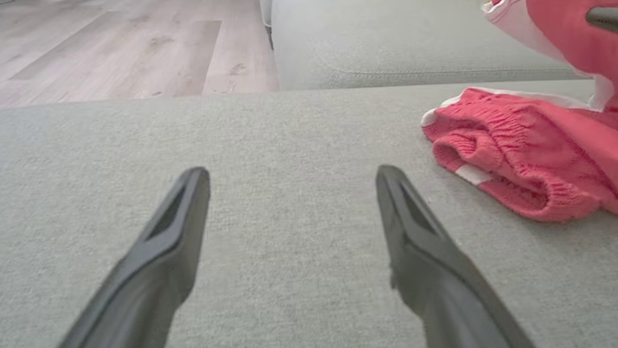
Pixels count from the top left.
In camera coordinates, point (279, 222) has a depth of 253 mm.
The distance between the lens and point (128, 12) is 2410 mm.
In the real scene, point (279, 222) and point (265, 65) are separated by 1477 mm, point to point.
